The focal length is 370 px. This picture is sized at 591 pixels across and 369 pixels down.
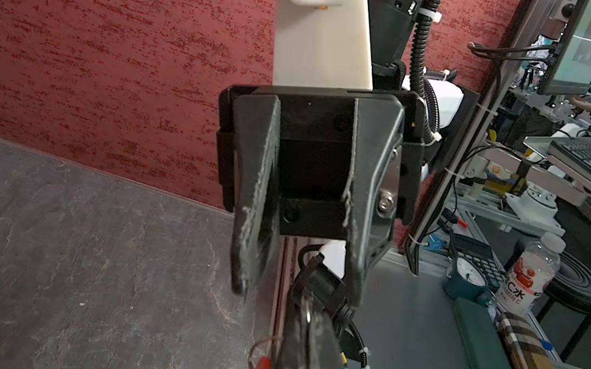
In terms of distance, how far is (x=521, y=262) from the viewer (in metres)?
0.778

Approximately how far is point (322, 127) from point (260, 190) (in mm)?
57

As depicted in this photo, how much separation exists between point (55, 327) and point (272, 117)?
1.689 feet

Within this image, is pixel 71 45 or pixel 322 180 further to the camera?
pixel 71 45

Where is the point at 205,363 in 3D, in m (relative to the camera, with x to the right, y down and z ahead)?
(-0.121, 0.223, 0.546)

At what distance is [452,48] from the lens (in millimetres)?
684

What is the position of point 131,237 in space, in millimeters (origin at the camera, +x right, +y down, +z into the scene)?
(-286, 81, 673)

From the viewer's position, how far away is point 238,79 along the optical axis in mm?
738

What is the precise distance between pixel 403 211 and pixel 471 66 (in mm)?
637

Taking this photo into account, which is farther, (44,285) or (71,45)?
(71,45)

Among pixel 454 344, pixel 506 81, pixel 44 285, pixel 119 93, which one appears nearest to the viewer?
pixel 44 285

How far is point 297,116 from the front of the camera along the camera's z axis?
0.166 m

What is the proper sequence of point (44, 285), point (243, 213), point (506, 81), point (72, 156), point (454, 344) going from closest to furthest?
1. point (243, 213)
2. point (44, 285)
3. point (506, 81)
4. point (454, 344)
5. point (72, 156)

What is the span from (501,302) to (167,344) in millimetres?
658

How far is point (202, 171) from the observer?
33.33 inches

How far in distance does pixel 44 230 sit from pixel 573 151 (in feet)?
2.748

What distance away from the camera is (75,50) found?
2.394ft

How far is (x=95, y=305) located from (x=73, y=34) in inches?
19.29

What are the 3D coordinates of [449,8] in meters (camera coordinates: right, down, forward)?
(0.293, -0.313, 0.648)

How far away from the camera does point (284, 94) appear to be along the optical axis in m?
0.163

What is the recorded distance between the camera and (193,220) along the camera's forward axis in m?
0.761

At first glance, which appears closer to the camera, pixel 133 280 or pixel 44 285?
pixel 44 285

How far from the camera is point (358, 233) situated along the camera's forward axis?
0.111m
